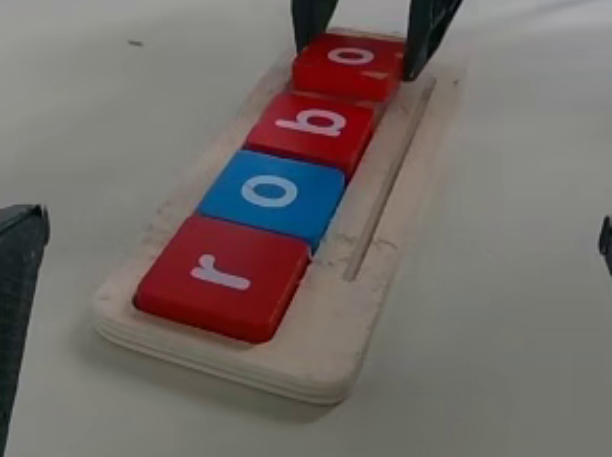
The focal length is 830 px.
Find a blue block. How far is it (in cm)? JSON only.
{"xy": [262, 193], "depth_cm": 20.7}
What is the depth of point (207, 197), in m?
0.205
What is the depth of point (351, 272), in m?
0.189
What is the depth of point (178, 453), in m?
0.156
